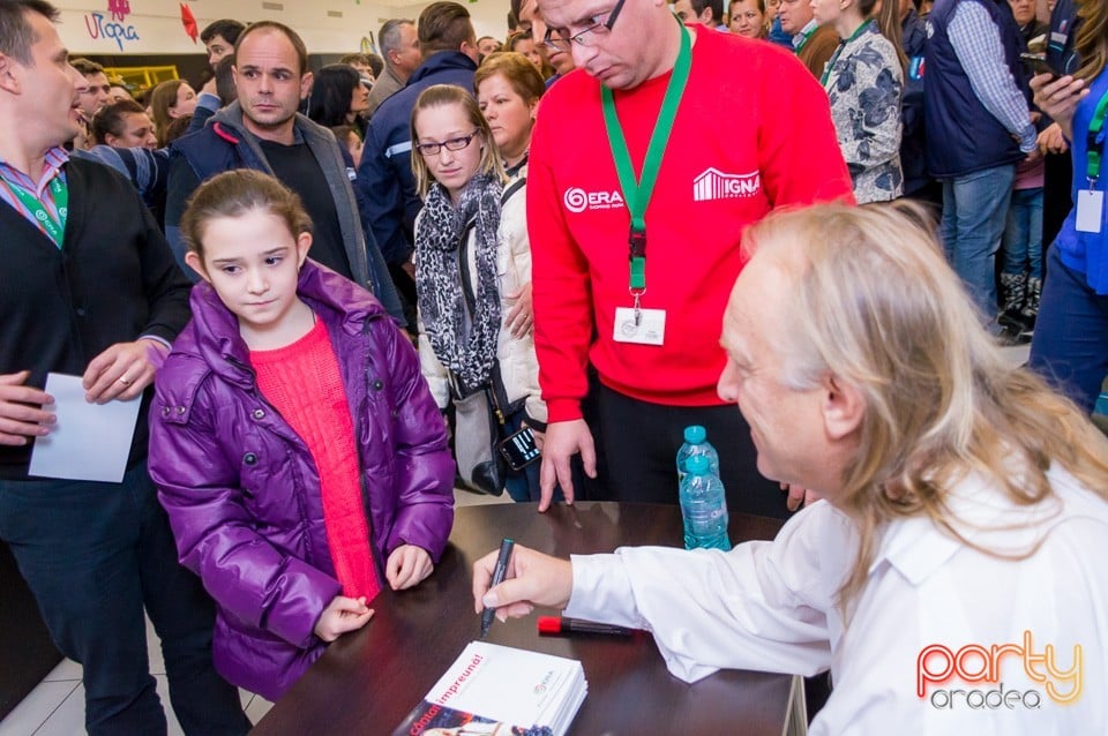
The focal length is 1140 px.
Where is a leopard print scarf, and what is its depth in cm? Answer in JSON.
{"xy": [446, 278], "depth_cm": 252.6}
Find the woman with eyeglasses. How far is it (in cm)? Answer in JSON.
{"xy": [474, 288], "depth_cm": 251.2}
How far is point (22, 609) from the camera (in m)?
2.675
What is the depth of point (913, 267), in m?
1.177
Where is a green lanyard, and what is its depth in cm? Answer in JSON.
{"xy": [651, 162], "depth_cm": 177.2}
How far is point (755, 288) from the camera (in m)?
1.229
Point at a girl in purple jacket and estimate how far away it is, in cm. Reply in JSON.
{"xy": [293, 437], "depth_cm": 169.2}
